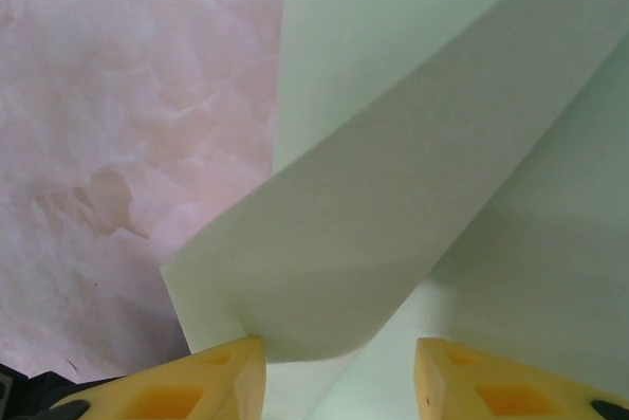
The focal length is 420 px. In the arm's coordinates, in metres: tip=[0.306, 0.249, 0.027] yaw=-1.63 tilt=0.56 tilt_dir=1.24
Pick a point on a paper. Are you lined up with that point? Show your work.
Paper: pixel (309, 265)
Where the gripper would land: (355, 341)
Error right in the image: about -0.009 m
Error up in the image: about 0.019 m
Image right, in the arm's axes = (cos(yaw), sin(yaw)) = (cos(-1.63), sin(-1.63)) = (-0.059, -0.998)
Image up, in the arm's axes = (-sin(yaw), cos(yaw)) = (0.998, -0.059)
Move = error right * image right + error up * image up = -0.009 * (-0.059, -0.998) + 0.019 * (0.998, -0.059) = (0.019, 0.008) m
New position = tip + move = (0.306, 0.249) + (0.019, 0.008) = (0.325, 0.257) m
Length of the move = sqrt(0.019^2 + 0.008^2) = 0.021 m
Lined up (within 0.02 m)? 0.021 >= 0.02, so no
